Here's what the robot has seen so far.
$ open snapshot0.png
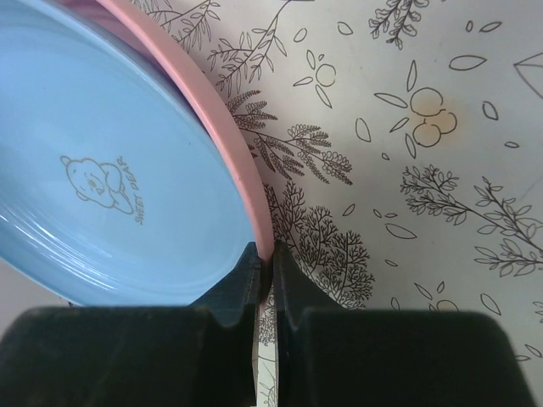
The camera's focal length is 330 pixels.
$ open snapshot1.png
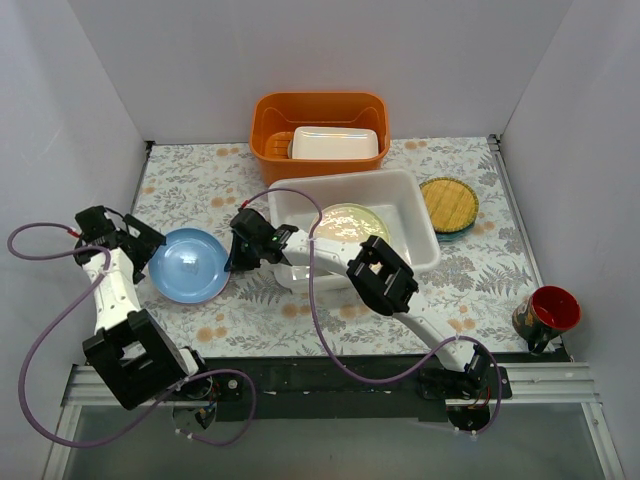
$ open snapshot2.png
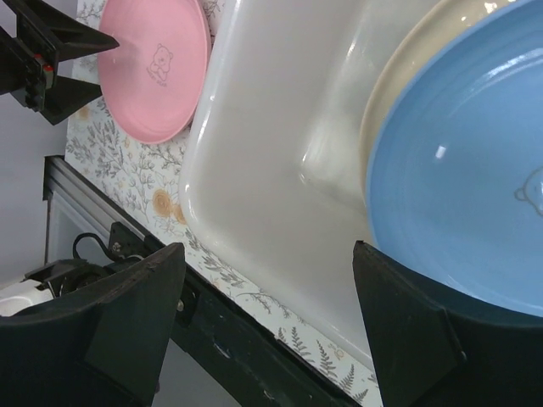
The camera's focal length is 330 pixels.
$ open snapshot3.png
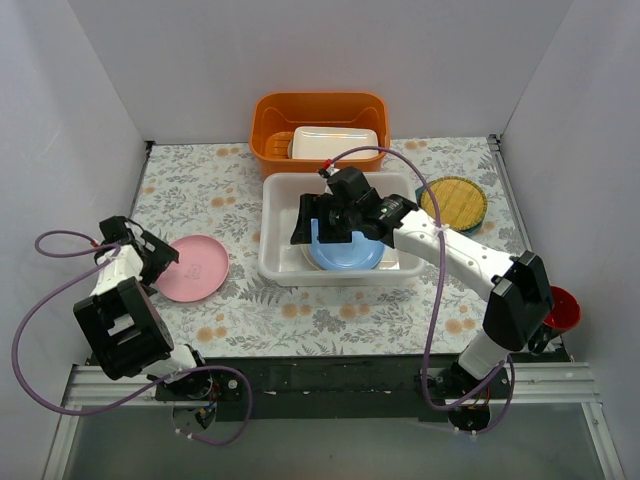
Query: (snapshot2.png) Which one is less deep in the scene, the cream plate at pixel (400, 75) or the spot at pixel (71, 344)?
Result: the spot at pixel (71, 344)
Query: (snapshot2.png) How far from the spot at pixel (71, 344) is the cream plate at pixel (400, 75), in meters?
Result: 0.205 metres
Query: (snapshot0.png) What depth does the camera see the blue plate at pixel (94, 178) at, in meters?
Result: 0.167 metres
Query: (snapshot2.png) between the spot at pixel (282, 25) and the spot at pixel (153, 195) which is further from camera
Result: the spot at pixel (153, 195)
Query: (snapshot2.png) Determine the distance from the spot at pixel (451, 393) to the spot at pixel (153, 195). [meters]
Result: 0.450 metres
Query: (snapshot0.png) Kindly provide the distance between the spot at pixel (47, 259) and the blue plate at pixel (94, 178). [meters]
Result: 0.090 metres
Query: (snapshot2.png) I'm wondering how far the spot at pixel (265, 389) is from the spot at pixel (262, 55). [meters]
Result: 0.386 metres
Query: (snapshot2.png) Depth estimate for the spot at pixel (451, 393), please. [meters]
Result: 0.071 metres
